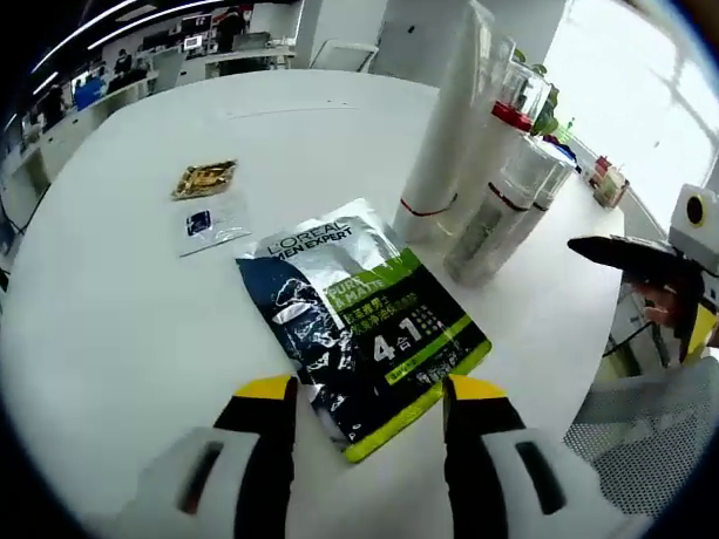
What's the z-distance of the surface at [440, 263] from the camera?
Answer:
19.8 centimeters
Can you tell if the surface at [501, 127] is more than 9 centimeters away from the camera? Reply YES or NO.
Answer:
YES
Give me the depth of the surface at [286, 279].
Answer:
15.8 centimeters
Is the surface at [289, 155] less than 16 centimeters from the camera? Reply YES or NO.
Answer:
NO
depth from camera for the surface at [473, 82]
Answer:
9.8 centimeters
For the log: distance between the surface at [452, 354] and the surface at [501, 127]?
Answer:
16.2 centimeters
